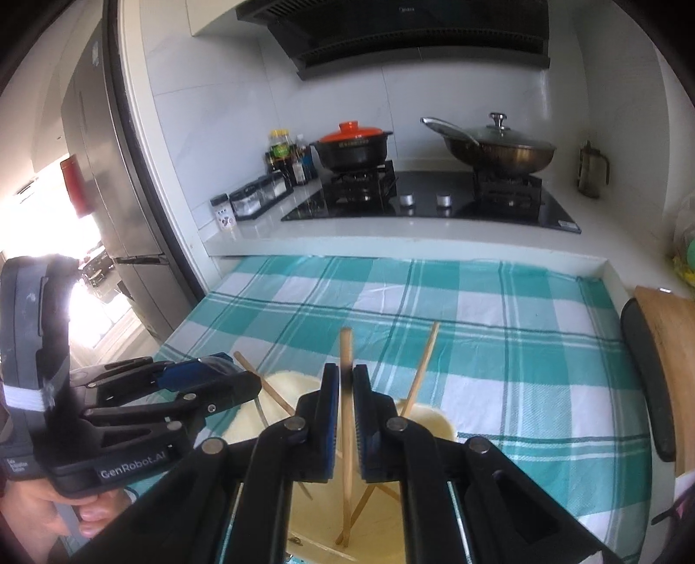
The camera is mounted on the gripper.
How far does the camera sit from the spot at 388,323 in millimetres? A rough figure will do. Close to 405 mm.
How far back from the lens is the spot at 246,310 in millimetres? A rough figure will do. The camera is 506 mm from the spot at 246,310.
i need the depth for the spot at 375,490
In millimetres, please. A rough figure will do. I'd say 195 mm.
